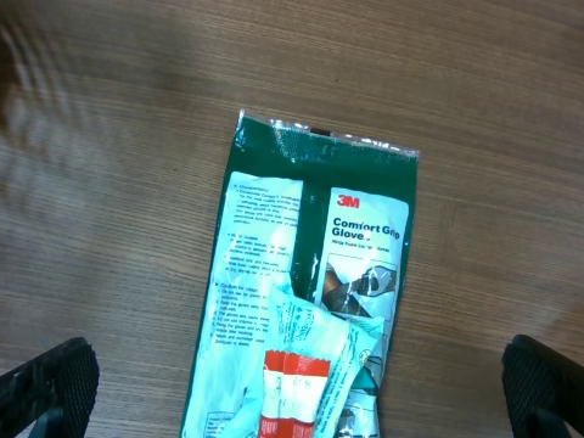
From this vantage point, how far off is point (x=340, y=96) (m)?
approximately 0.304 m
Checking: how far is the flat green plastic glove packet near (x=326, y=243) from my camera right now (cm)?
approximately 26.8 cm
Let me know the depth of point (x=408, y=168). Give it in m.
approximately 0.295 m
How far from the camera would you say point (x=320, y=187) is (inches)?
approximately 10.9 in
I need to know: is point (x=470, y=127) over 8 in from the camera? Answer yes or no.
yes
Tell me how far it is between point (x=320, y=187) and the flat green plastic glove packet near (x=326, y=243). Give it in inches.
approximately 1.6 in
